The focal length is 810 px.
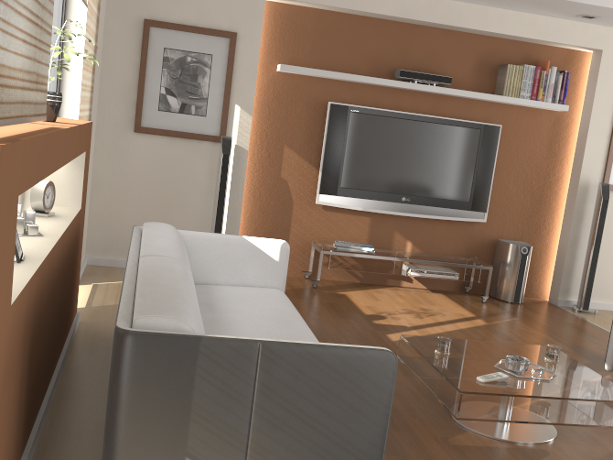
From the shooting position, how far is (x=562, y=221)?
25.0ft

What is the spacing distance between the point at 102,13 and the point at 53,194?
2.52 meters

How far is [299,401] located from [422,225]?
4.94 metres

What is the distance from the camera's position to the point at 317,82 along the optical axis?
7.00 metres

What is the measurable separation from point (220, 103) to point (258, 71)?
0.50 m

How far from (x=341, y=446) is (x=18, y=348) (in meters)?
1.08

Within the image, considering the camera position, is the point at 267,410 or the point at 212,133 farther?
the point at 212,133

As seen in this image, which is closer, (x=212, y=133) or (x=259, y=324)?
(x=259, y=324)

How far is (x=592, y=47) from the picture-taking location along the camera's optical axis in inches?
281

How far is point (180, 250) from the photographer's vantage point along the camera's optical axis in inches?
152

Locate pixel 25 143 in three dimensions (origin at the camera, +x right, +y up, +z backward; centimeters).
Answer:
(-79, 24, -230)

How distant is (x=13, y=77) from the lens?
2.49 metres

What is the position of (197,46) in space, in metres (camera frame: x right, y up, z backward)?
(-0.87, 1.46, -6.53)

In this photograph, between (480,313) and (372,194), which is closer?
(480,313)

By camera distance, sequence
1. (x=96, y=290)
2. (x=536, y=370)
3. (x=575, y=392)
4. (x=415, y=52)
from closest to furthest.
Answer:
(x=575, y=392), (x=536, y=370), (x=96, y=290), (x=415, y=52)

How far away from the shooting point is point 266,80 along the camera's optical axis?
6.92m

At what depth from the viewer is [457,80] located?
7227 millimetres

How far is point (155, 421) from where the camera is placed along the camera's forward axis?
251 centimetres

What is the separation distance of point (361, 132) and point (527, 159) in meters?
1.61

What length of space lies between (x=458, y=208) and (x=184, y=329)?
510 centimetres

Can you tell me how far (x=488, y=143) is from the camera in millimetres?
7265

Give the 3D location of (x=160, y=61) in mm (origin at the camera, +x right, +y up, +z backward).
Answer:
(-1157, 1330, -6499)

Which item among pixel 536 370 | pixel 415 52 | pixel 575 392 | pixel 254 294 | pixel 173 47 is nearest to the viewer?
pixel 575 392
